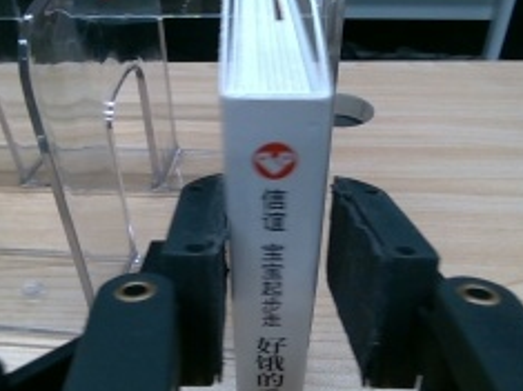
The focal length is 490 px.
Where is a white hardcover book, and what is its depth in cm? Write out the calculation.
Position in the image: (281, 174)
Opposite edges: (228, 202), (323, 202)
Size in pixels = 323 − 228 = 95 px
Physical size ≈ 1.5 cm
Distance = focal length × physical size ÷ size in pixels = 490 × 1.5 ÷ 95 = 7.7 cm
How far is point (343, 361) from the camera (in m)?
0.184
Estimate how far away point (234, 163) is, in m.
0.071
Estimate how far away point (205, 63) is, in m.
0.413
